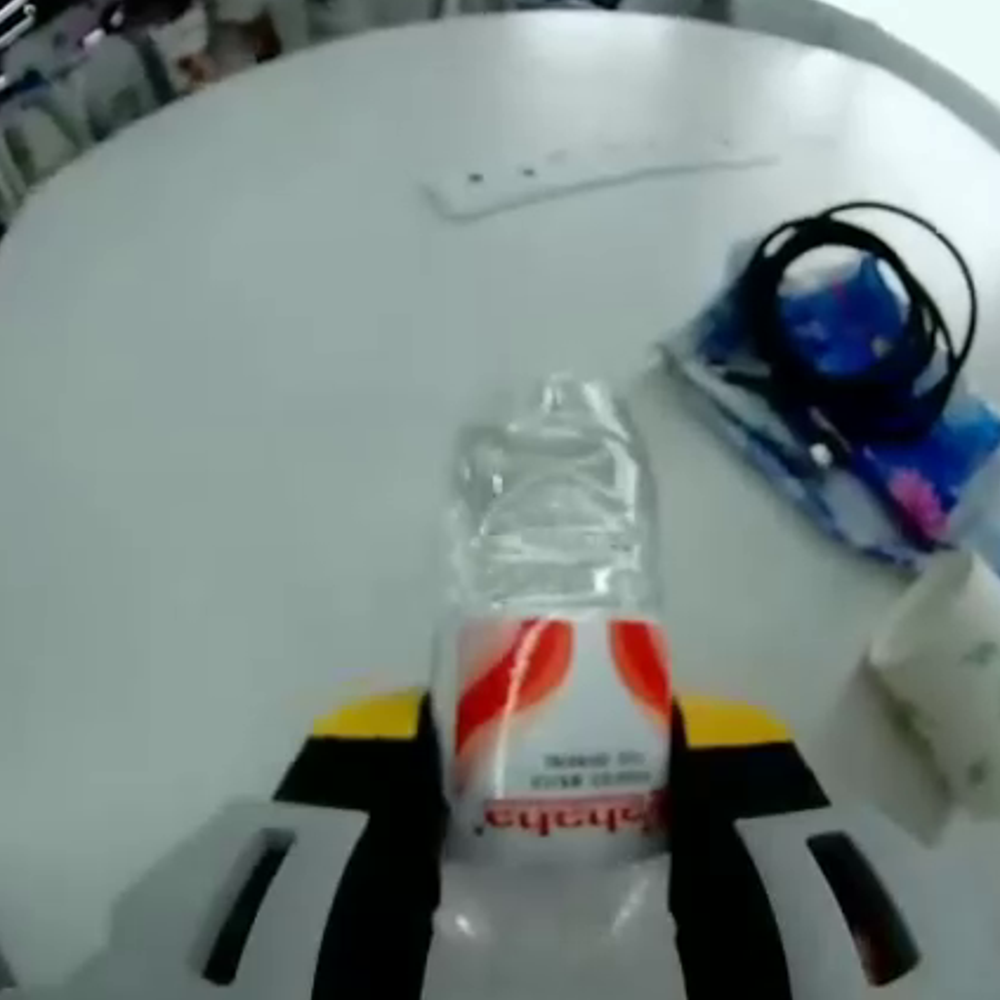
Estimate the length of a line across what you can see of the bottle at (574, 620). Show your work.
Real size ≈ 4.3 cm
Endpoints: (449, 620), (659, 620)
Apparent size = 659 − 449 = 210 px
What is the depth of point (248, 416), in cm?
17.7
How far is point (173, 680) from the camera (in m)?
0.130
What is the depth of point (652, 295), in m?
0.219
